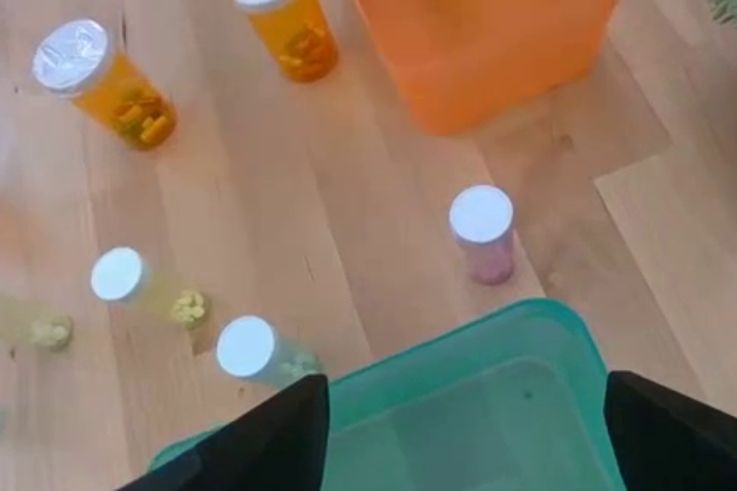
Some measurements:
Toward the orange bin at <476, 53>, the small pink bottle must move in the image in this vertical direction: up.
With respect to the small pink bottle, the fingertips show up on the left side of the frame.
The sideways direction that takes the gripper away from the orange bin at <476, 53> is left.
